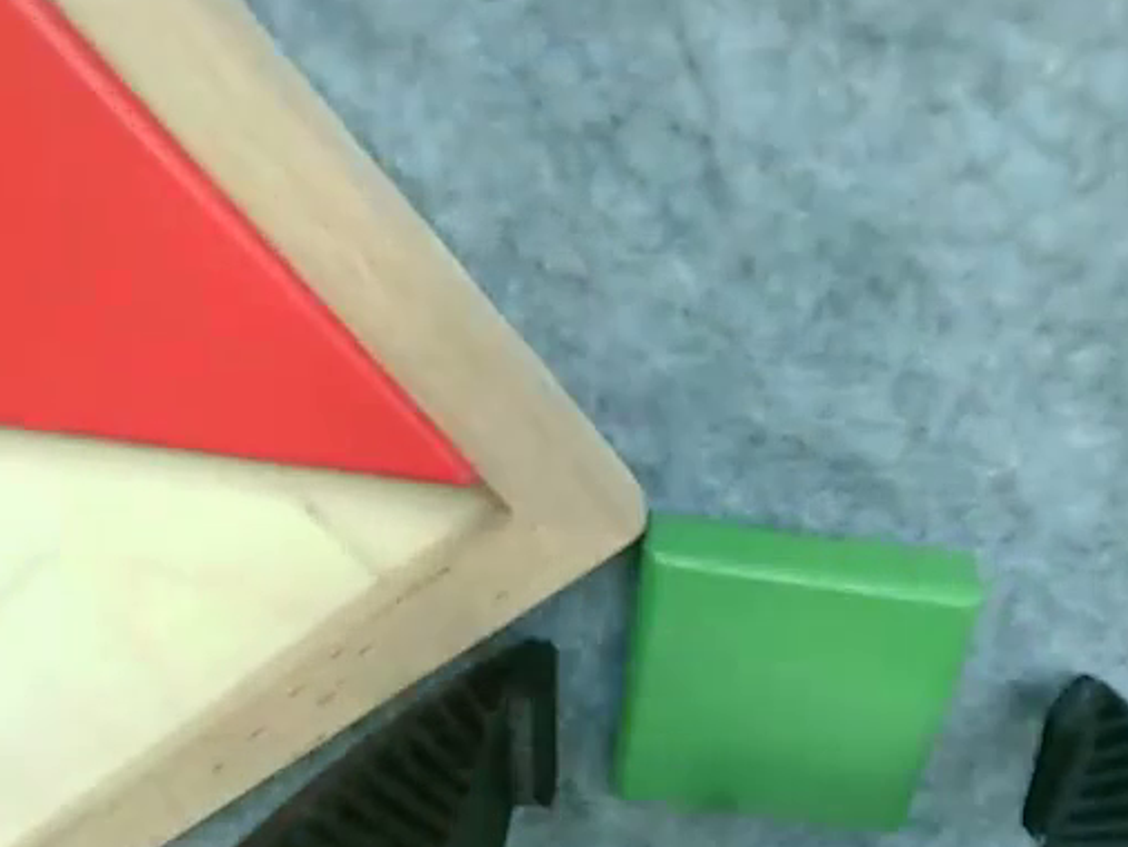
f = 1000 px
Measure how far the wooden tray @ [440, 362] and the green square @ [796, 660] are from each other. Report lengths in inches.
2.0
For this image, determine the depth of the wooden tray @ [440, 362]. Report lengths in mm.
96
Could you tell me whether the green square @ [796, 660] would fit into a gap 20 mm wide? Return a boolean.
false
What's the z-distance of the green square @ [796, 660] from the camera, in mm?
109
